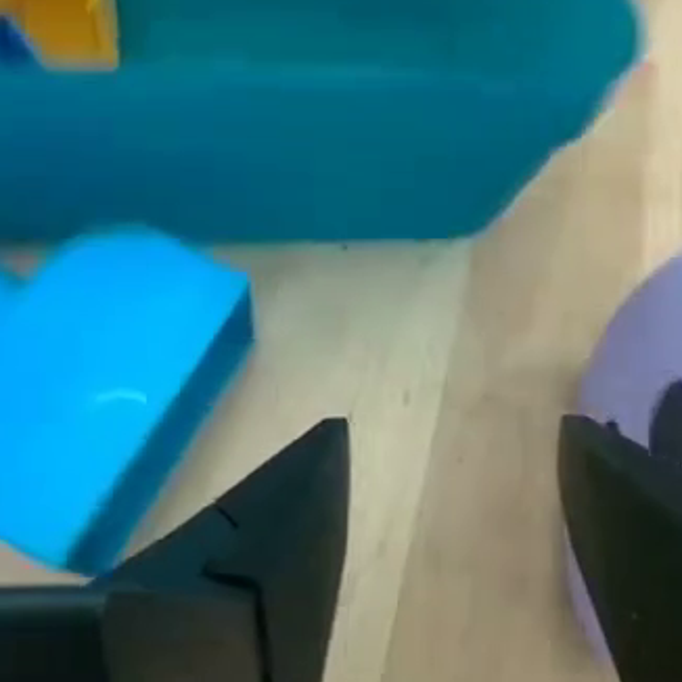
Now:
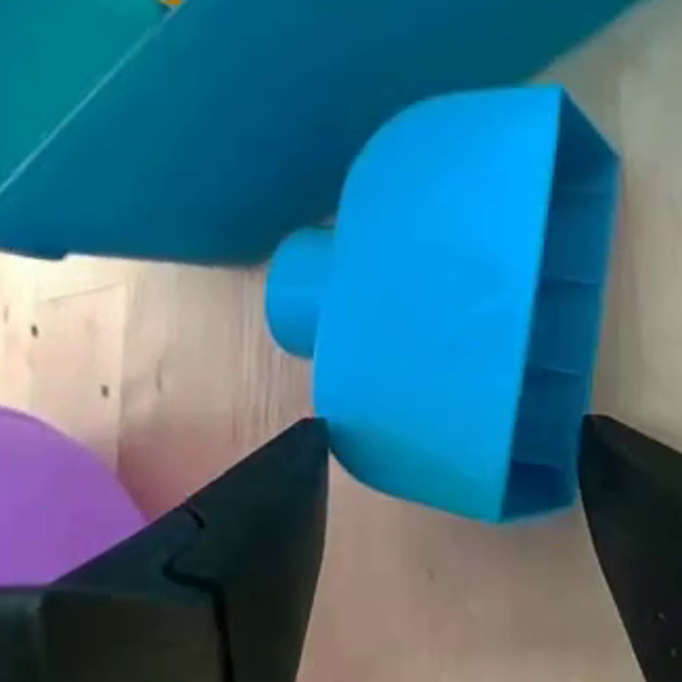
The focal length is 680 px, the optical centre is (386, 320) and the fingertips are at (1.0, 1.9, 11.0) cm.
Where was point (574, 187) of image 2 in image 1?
[224, 344]
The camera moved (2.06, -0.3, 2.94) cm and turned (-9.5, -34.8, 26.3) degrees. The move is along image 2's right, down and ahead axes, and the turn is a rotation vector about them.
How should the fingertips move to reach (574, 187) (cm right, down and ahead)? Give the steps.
Same point in image 1: (224, 344)
Lens distortion: small
Corrected for the turn = (224, 344) rotated by (9.5, 34.8, -26.3) degrees = (640, 203)
Parallax in x = 640 − 574 = 66 px
Pixels from centre = 640 − 386 = 254 px
Depth = (focal length × move right − pixels from centre × move ahead) ÷ parallax = (680 × 2.06 − 254 × 2.94) ÷ 66 = (1400.8 − 746.76) ÷ 66 = 654.04 ÷ 66 = 9.9 cm
Right of the camera = (x − centre x) × depth ÷ focal length = (574 − 386) × 9.9 ÷ 680 = 2.7 cm
Down from the camera = (y − centre y) × depth ÷ focal length = (187 − 320) × 9.9 ÷ 680 = -1.9 cm
From the fingertips = (right, down, depth) − fingertips = (2.7, -1.9, 9.9) − (1.0, 1.9, 11.0) = (1.7, -3.8, -1.1) cm
Between the fingers? no
